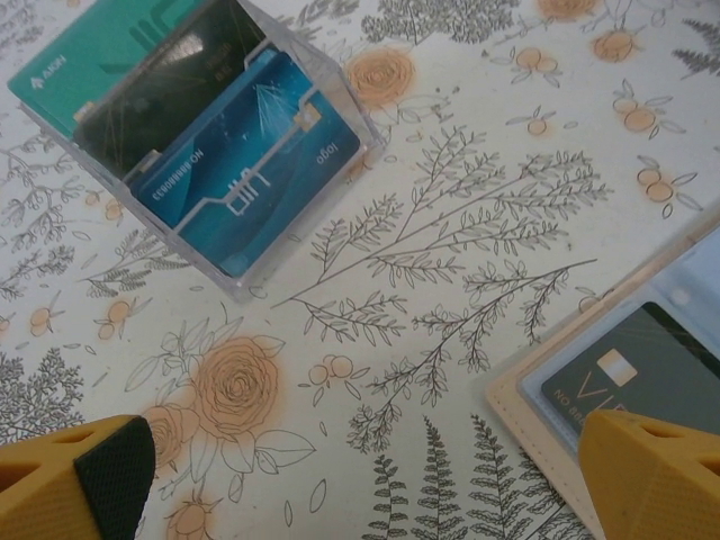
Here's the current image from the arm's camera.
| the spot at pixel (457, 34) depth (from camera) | 9.3 in |
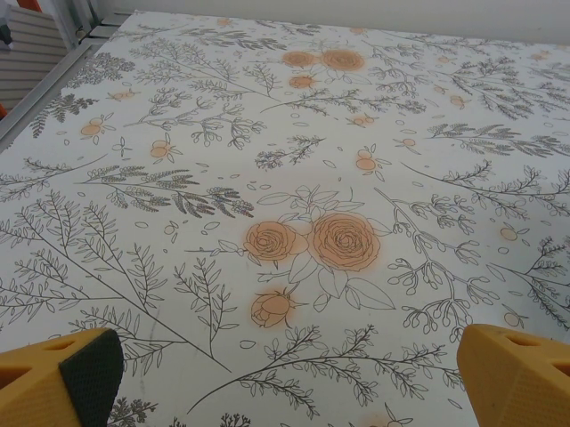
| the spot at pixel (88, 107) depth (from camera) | 10.6 in |
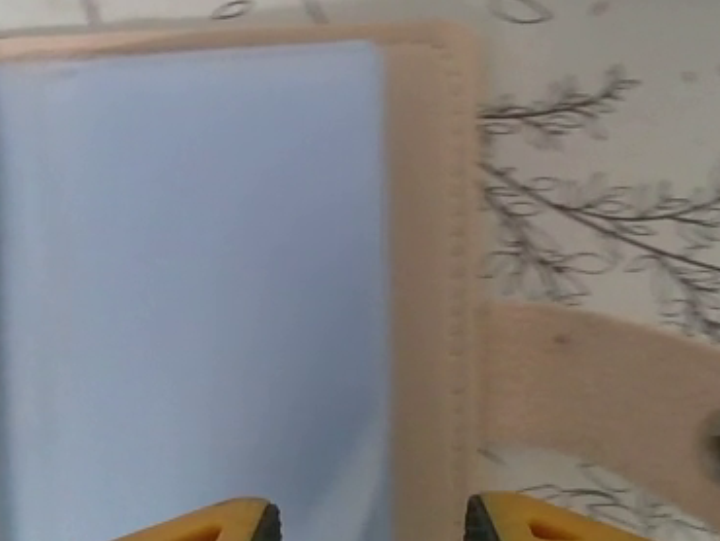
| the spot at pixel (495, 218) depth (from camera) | 4.6 in |
